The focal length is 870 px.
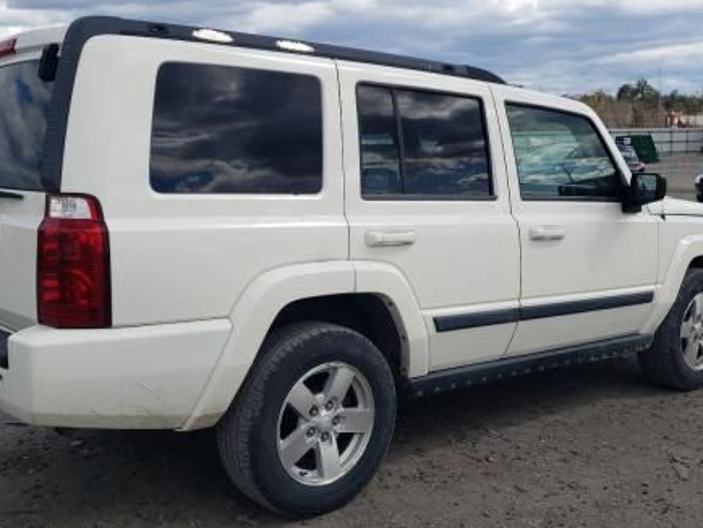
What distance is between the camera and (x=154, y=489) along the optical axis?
395 cm

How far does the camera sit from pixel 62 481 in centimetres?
405

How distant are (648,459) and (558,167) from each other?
1.57 meters

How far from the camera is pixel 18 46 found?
3533 mm

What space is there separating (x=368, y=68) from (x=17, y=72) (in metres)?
1.49

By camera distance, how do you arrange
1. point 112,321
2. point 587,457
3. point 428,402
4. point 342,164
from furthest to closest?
point 428,402, point 587,457, point 342,164, point 112,321

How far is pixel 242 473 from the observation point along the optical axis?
343 centimetres

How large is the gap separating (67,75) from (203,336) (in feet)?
3.47

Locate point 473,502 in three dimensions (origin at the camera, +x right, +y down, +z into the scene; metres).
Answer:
(0.54, 1.05, 3.84)

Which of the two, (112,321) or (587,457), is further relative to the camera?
(587,457)

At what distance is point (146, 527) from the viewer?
3.58 metres

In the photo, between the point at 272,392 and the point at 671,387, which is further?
the point at 671,387

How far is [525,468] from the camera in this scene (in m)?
4.25

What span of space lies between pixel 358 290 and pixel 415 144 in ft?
2.60

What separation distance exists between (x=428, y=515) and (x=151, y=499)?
1219mm

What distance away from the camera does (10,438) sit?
4616mm

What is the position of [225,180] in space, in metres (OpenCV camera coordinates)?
(-0.49, -0.32, 3.37)

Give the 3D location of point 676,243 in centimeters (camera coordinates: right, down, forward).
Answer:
(196, -12, 530)

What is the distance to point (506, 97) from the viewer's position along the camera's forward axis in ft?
14.7

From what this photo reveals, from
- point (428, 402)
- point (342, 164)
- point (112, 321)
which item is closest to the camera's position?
point (112, 321)

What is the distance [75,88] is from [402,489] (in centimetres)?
224

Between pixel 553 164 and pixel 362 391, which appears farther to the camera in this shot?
pixel 553 164

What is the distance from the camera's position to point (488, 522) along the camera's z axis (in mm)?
3640
